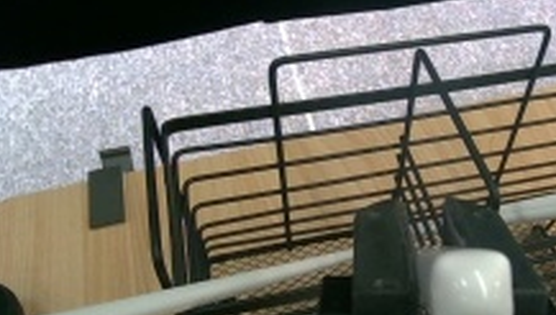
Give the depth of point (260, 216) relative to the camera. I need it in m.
0.311m
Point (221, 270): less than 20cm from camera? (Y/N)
N
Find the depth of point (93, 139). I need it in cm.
129.8cm
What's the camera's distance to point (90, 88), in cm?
140.8cm
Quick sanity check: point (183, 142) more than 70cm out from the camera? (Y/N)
Y
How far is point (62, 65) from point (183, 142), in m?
0.409m
